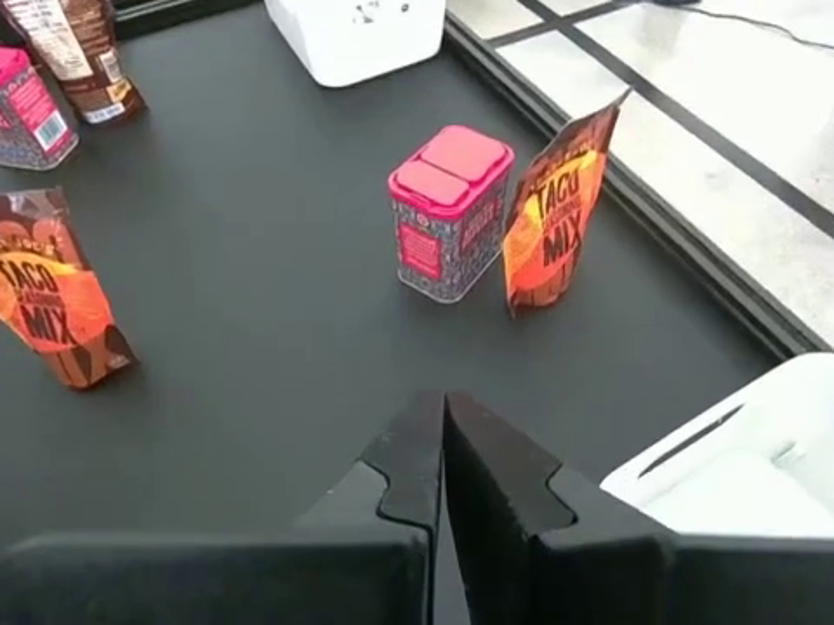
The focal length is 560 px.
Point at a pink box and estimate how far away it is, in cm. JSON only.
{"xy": [449, 183], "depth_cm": 29.8}
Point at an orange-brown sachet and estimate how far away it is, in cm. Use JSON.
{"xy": [0, 236], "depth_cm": 27.2}
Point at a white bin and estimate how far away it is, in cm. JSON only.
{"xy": [357, 40], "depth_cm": 47.1}
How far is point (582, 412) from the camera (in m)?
0.30
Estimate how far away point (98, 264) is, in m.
0.40
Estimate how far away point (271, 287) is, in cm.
37.4
